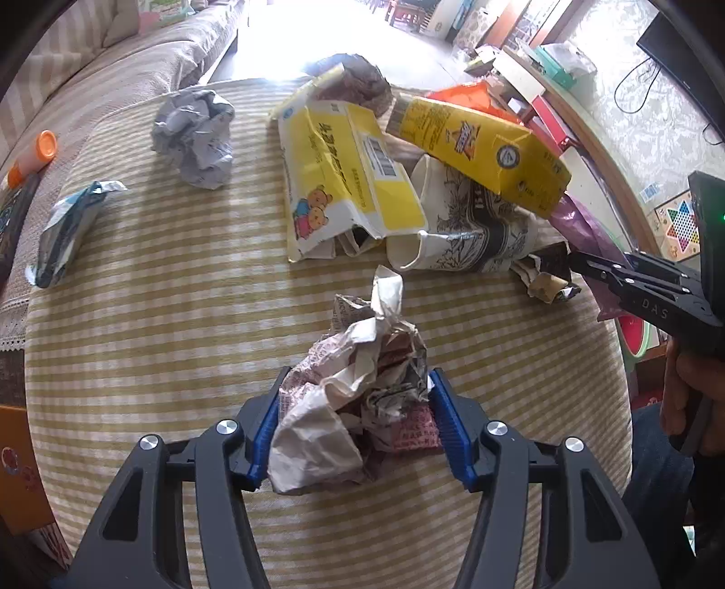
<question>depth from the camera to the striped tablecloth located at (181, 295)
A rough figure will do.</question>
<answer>13 cm</answer>
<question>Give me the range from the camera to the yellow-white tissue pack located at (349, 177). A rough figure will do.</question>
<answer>14 cm</answer>
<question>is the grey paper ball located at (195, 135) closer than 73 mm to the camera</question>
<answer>nope</answer>
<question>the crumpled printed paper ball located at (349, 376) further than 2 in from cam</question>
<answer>yep</answer>
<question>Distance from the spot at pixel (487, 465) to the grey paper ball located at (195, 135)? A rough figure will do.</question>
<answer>20 cm</answer>
